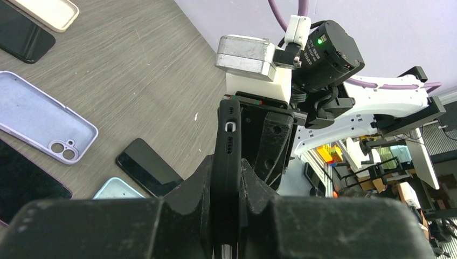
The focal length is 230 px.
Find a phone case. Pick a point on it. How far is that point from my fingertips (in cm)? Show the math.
Where the fingertips would meet: pixel (223, 158), depth ≈ 14.9 cm
Phone case: pixel (37, 118), depth ≈ 33.9 cm
Ahead = object depth - fingertip depth = 33.9 - 14.9 = 19.0 cm
Right of the fingertips ≈ -27.8 cm
Down from the fingertips ≈ -3.5 cm
Total distance = √(ahead² + right² + down²) = √(19.0² + (-27.8)² + (-3.5)²) = 33.9 cm
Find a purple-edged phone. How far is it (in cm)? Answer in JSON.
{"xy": [27, 184], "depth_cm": 30.2}
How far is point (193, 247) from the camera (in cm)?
6.1
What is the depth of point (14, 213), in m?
0.284
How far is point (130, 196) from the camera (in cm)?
39.7
